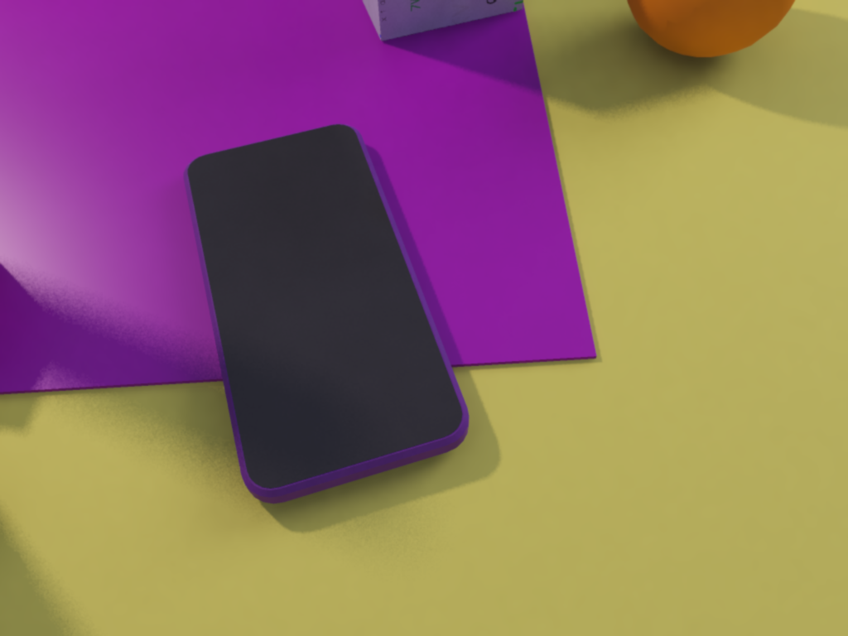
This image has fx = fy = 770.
In the real scene, pixel column 201, row 233 and the phone seen at column 317, row 315 are separated by 5.5cm, point to point.
The distance between the lens and pixel column 456, row 471 is 22.7cm.
From pixel column 628, row 460 to pixel column 88, row 575 it is 15.6cm.
